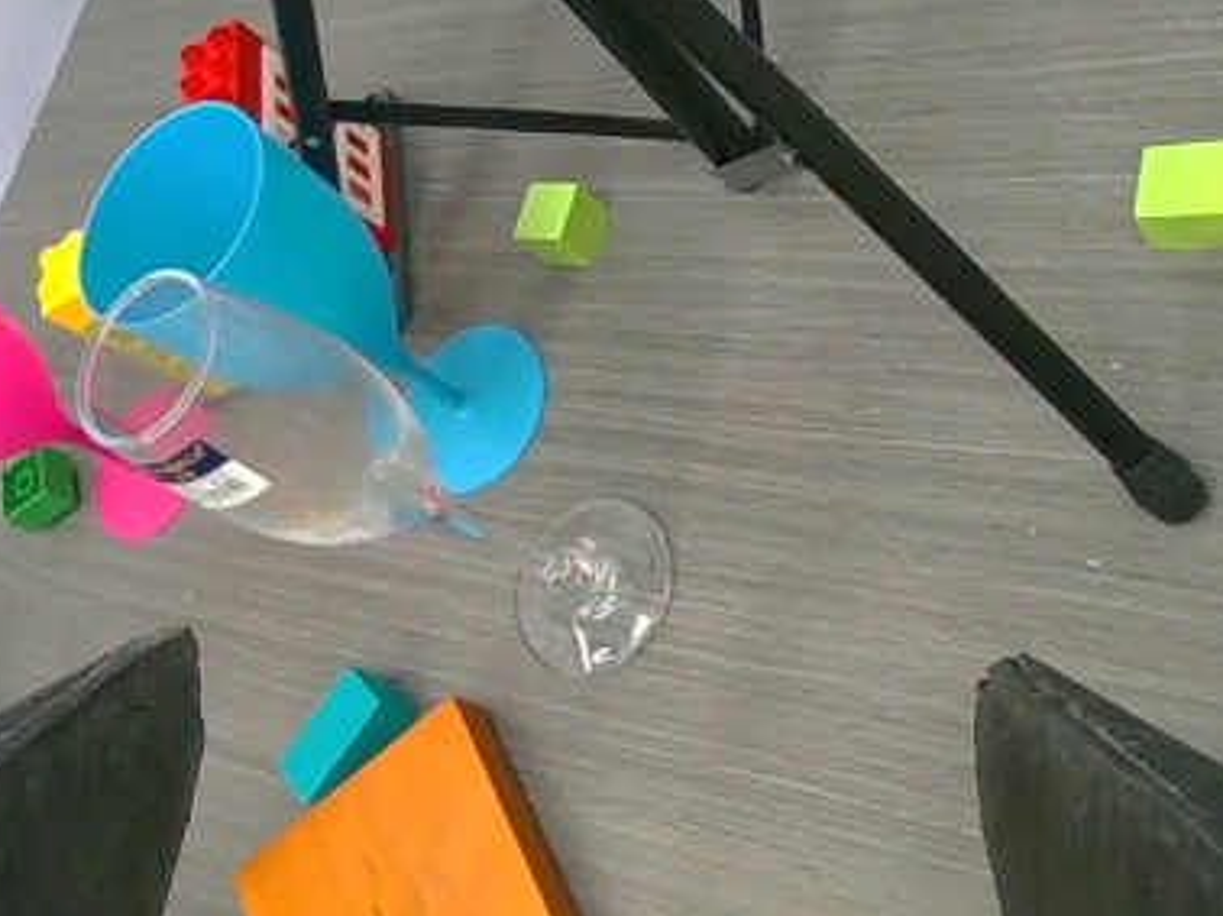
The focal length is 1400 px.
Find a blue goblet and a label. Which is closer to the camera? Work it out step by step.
Blue goblet: pixel (315, 260), depth ≈ 45.4 cm
Label: pixel (198, 470), depth ≈ 35.1 cm
Depths: 35.1 < 45.4
Closer to the camera: label
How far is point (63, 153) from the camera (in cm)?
82.5
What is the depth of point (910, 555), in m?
0.46
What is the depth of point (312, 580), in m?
0.60
